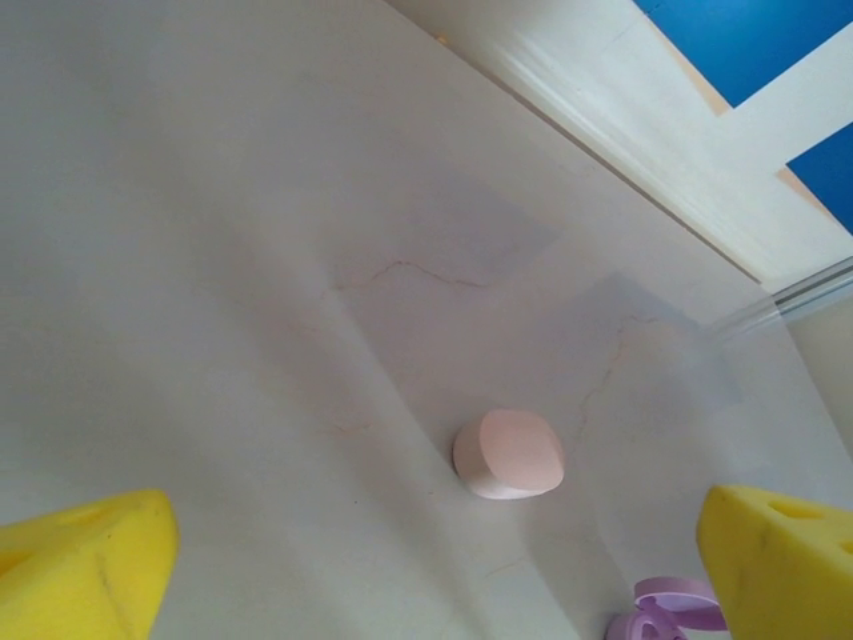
- Getting the purple case @ (663, 611) to the closed pink case @ (509, 455) means moving it which way on screen, right or left?
= left
- Looking at the frame, which way is the closed pink case @ (509, 455) from the purple case @ (663, 611), up or down?
= up
